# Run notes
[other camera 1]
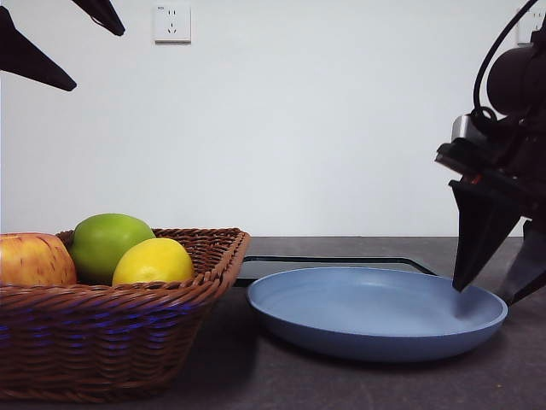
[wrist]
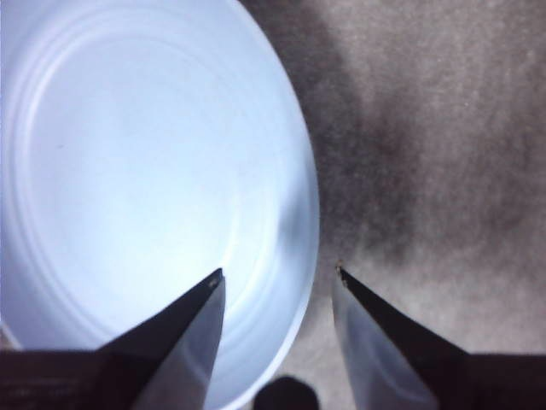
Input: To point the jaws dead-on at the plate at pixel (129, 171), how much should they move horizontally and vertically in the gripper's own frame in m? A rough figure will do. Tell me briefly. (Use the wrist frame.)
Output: 0.07 metres to the left and 0.03 metres up.
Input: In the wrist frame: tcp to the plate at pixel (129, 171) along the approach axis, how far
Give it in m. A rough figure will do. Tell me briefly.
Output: About 0.06 metres, forward only.
